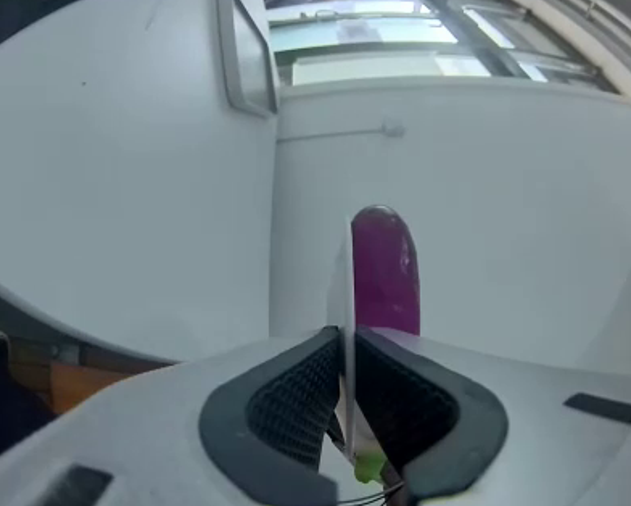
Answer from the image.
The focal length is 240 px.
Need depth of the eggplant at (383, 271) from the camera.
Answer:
Approx. 0.130 m.
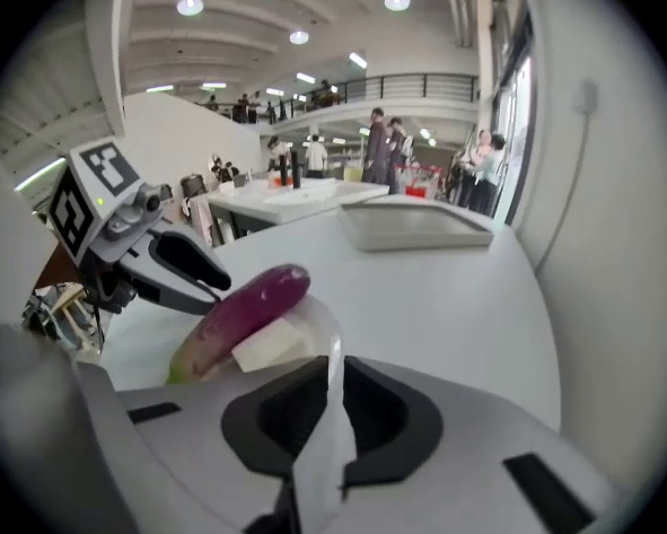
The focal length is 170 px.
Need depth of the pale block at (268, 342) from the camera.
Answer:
Approx. 0.129 m.
